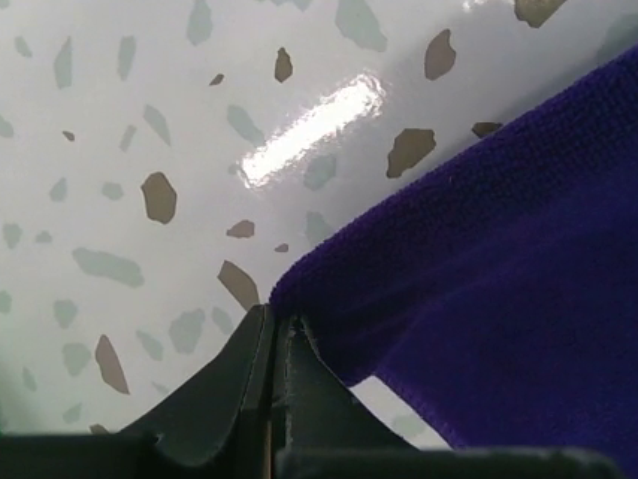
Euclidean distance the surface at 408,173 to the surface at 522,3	5.7 cm
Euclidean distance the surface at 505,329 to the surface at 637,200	5.2 cm
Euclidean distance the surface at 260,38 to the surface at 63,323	14.6 cm
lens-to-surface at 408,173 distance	18.2 cm
